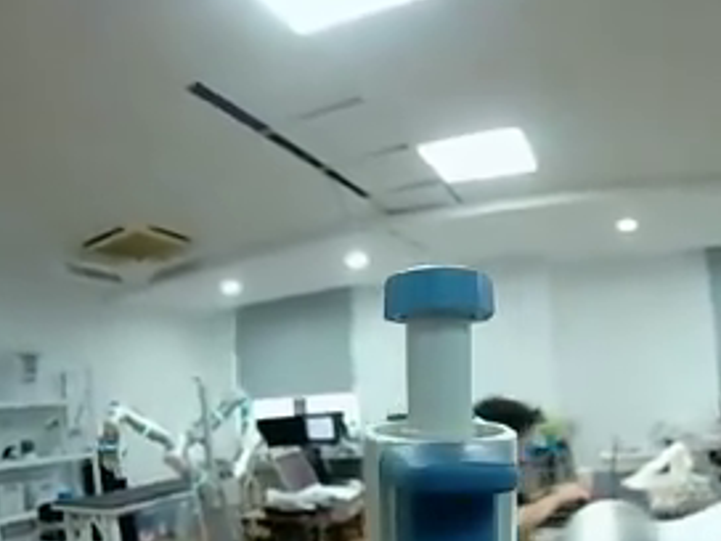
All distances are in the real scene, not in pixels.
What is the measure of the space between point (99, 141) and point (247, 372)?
408.4 cm

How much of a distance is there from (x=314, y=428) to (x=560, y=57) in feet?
15.113

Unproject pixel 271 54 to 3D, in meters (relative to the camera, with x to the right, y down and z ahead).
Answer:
(-0.386, -0.930, 2.248)

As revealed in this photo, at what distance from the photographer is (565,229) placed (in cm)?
448.7

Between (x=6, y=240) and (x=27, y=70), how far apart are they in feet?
7.068

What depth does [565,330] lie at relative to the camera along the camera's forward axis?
511.8 cm

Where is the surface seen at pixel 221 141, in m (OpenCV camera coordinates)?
(-0.750, -0.722, 2.950)

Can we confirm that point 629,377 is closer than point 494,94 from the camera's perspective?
No

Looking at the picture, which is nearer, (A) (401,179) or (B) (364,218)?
(A) (401,179)

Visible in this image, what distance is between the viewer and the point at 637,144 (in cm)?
304.5

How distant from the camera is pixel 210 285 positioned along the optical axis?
5.385 m

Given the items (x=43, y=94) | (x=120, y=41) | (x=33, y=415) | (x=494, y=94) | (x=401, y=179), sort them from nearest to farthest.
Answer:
(x=120, y=41) → (x=43, y=94) → (x=494, y=94) → (x=401, y=179) → (x=33, y=415)

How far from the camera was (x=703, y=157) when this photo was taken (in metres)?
3.091

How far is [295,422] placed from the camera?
19.337ft

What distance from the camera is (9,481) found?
12.490 feet

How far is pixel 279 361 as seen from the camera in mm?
6217

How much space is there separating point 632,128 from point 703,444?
2.919 m

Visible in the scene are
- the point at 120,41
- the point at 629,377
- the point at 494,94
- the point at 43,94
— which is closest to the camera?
the point at 120,41

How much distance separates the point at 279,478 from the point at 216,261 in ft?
8.758

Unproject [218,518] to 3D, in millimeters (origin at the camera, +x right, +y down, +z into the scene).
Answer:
(-807, 1298, 2785)

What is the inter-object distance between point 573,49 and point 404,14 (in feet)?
2.442

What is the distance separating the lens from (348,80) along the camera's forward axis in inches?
98.49

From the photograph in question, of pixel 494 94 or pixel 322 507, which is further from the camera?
pixel 494 94
